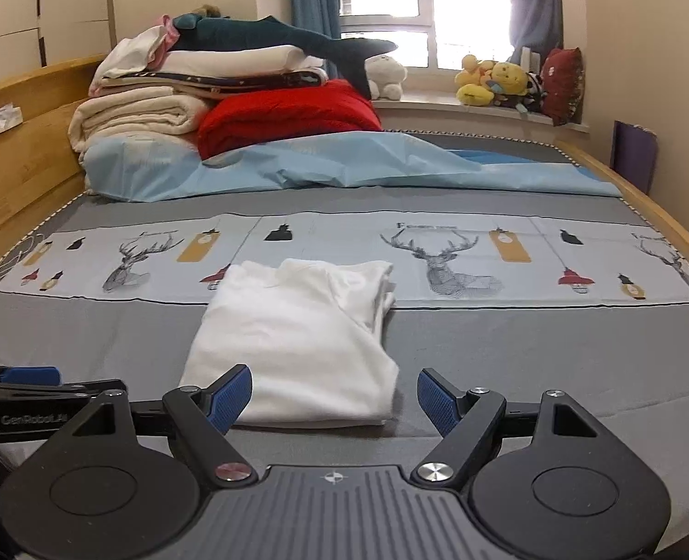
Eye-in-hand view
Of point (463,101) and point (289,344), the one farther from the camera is point (463,101).
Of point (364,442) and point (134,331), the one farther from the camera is point (134,331).
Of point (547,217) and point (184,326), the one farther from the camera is point (547,217).
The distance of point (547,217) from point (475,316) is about 44 cm.
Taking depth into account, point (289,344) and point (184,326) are 20 cm apart.
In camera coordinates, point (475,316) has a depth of 46 cm.
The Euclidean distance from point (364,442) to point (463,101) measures 144 cm.
